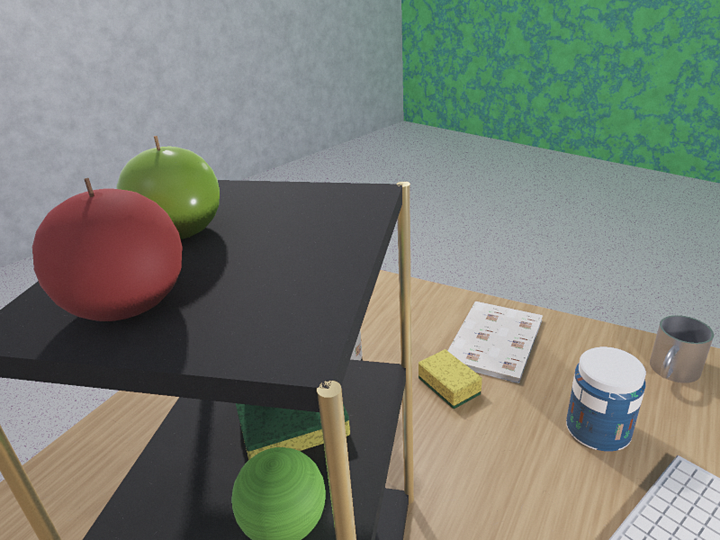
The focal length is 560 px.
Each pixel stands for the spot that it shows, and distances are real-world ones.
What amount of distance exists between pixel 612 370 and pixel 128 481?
0.576 m

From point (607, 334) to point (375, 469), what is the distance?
2.113 feet

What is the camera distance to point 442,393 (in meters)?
0.844

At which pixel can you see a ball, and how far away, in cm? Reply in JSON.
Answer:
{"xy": [278, 495], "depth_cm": 38.5}

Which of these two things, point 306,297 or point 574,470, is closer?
point 306,297

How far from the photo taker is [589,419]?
0.729 m

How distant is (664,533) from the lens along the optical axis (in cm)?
62.5

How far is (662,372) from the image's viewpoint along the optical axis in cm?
82.1

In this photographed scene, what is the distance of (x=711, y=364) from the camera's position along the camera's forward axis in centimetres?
88.2

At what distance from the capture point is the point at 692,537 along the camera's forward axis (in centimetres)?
61.9

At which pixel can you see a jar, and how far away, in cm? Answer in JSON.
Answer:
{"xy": [606, 399], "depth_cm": 69.9}

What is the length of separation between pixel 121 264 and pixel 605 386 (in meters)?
0.611

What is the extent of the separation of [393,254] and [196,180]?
2.153m

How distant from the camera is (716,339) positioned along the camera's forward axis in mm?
1880

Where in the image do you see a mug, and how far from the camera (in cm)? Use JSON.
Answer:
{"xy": [679, 353], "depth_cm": 82.9}

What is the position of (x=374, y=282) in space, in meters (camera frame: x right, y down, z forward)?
(0.010, 0.008, 0.375)

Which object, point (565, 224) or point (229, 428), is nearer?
point (229, 428)

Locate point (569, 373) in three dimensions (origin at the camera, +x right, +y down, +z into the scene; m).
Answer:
(0.333, 0.164, 0.885)

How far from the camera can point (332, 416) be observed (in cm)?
26.8

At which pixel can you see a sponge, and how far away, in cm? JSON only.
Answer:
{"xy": [450, 378], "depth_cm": 84.0}

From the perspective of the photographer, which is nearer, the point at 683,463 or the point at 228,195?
the point at 228,195
